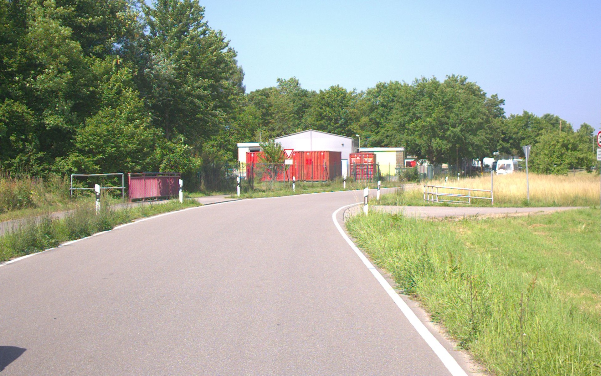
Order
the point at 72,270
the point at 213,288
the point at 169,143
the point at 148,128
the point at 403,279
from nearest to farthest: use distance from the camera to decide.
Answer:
the point at 213,288
the point at 403,279
the point at 72,270
the point at 148,128
the point at 169,143

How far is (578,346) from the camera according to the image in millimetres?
8002

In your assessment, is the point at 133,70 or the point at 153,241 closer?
the point at 153,241

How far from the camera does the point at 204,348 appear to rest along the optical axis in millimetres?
9029

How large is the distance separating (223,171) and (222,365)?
182 feet

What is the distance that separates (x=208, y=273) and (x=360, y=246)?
259 inches

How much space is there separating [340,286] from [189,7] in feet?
164

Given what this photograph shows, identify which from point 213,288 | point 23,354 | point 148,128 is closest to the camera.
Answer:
point 23,354

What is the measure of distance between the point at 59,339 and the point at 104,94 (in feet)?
132

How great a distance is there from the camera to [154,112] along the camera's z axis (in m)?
57.1

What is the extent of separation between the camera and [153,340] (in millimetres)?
9455

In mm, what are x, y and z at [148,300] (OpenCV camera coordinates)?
(-1697, 1312, 12149)

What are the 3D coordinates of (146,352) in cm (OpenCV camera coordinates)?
(-124, 137, 881)

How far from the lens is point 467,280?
12268mm

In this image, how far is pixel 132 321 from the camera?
1057 cm

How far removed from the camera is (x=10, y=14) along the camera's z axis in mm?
46739

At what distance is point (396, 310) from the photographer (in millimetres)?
11643

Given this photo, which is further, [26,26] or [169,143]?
[169,143]

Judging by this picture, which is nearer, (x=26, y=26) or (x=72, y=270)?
(x=72, y=270)

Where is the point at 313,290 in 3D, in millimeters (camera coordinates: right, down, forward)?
(190, 1314, 13367)

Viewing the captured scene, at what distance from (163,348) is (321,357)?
1354mm

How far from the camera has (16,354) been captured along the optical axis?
8.67 meters

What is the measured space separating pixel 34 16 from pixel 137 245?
34.2 m
